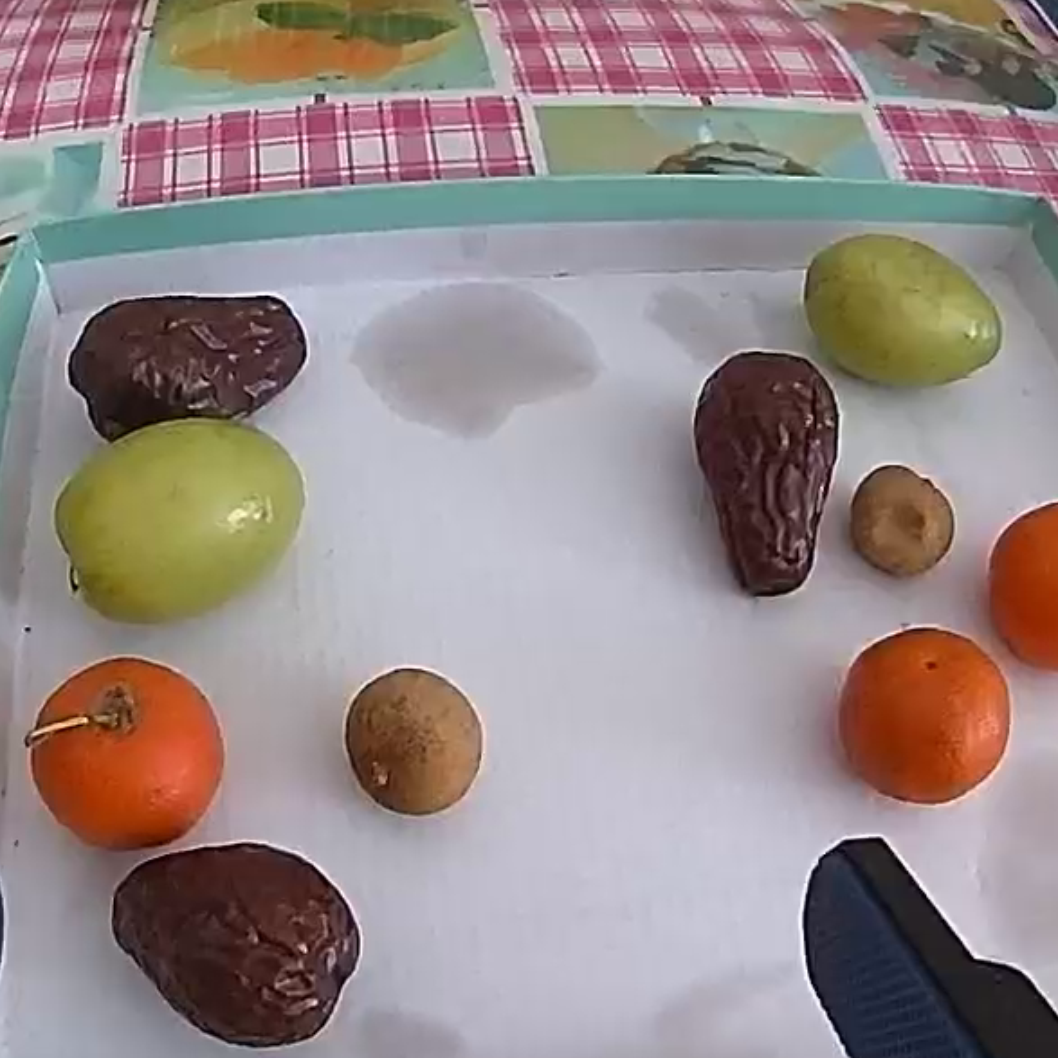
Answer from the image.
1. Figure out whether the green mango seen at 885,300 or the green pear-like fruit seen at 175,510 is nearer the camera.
green pear-like fruit
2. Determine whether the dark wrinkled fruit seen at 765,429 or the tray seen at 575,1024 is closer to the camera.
tray
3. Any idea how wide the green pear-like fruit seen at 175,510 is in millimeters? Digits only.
47
